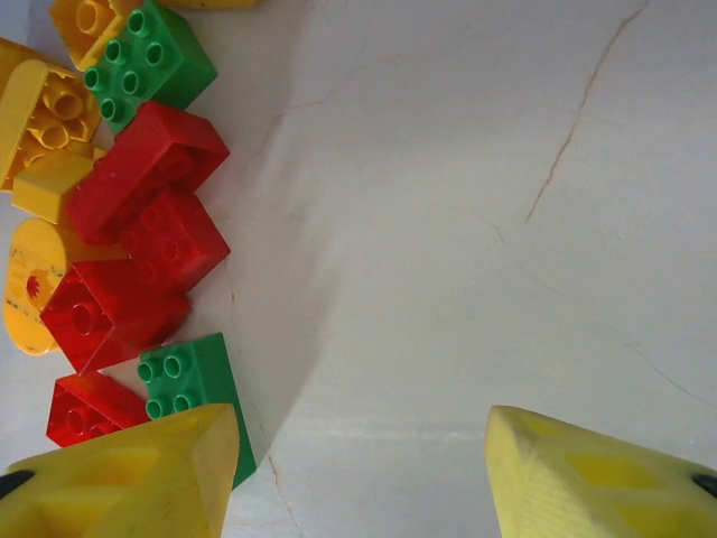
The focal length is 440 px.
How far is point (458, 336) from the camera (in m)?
0.15
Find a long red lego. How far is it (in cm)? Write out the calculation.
Location: (93, 406)
Edge pixels: (50, 416), (131, 392)
Span in the image = √((131 − 50)² + (416 − 392)²) = 84 px
Real span ≈ 4.0 cm
Distance = focal length × real span / span in the image = 440 × 4.0 / 84 = 21.0 cm
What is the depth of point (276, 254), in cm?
18.0
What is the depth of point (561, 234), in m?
0.14
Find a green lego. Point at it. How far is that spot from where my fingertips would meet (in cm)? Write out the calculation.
Where the fingertips would meet: at (362, 426), depth ≈ 9.4 cm
Green lego: at (155, 61), depth ≈ 17.0 cm
Forward = object depth − fingertip depth = 17.0 − 9.4 = 7.6 cm
Right of the fingertips ≈ -8.0 cm
Down from the fingertips ≈ -11.4 cm
Total distance = √(forward² + right² + down²) = √(7.6² + (-8.0)² + (-11.4)²) = 15.9 cm
